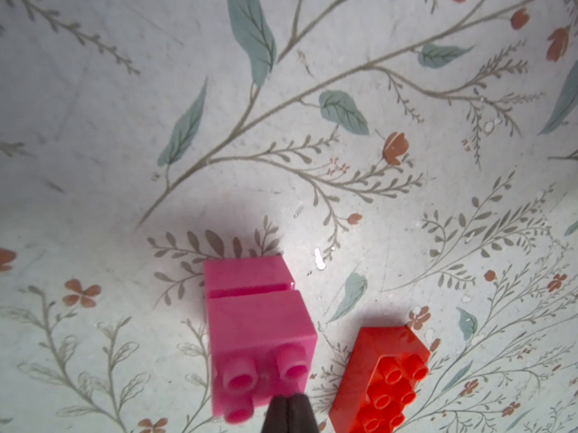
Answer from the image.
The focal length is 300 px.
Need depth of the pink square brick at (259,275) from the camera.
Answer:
4.3 inches
